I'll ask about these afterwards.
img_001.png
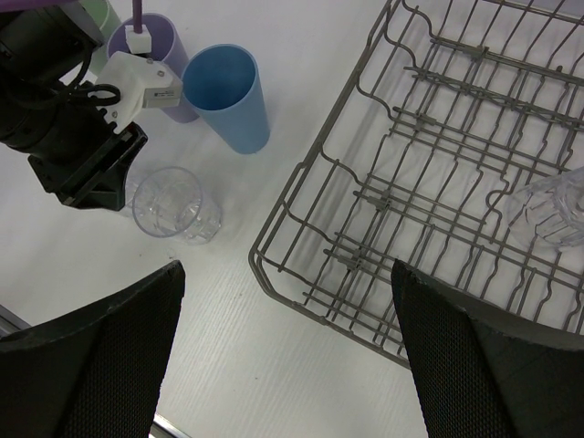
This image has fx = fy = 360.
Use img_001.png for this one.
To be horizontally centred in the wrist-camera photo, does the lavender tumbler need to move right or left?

Right.

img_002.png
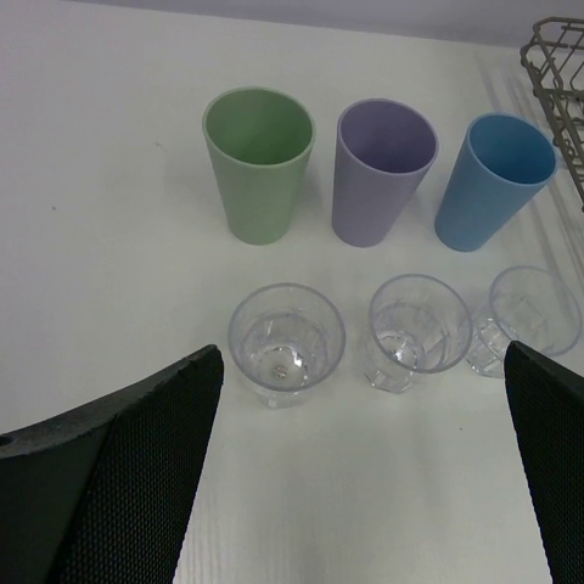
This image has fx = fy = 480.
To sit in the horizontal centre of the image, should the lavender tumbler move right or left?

Left.

